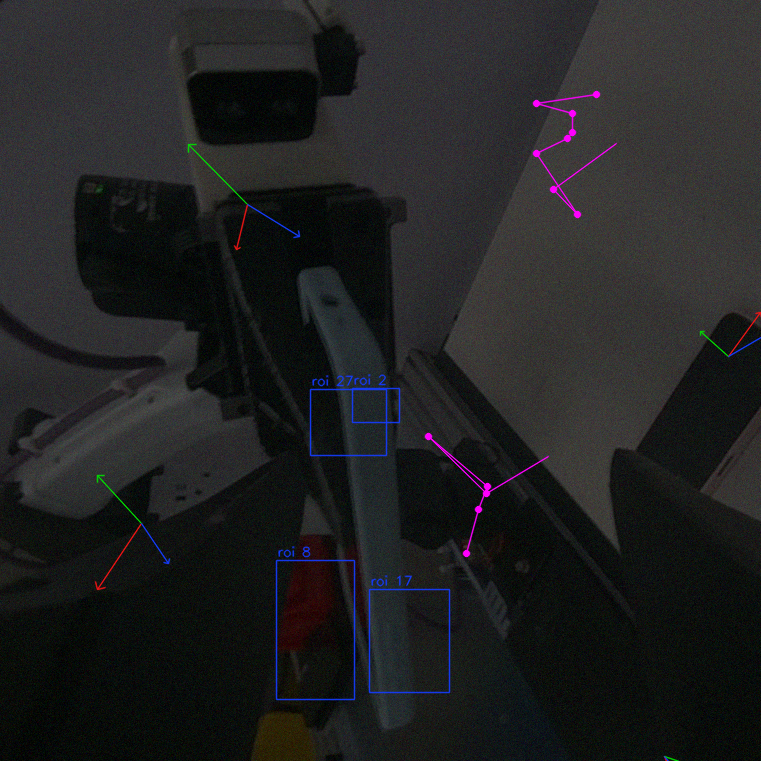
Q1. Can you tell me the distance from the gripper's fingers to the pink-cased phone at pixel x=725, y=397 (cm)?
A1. 35.6 centimeters

